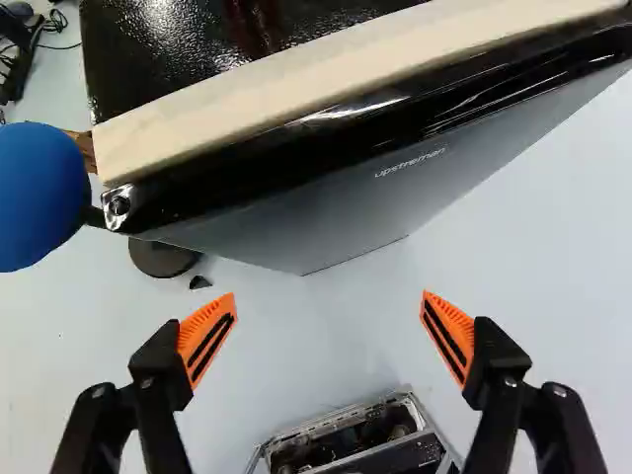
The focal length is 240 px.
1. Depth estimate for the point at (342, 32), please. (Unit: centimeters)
17.3 centimeters.
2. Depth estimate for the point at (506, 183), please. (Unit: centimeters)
96.9 centimeters.
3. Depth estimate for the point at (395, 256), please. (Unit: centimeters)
93.1 centimeters.
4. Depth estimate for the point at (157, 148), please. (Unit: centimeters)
16.6 centimeters.
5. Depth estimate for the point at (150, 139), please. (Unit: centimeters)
16.8 centimeters.
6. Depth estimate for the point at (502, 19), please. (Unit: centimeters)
16.5 centimeters.
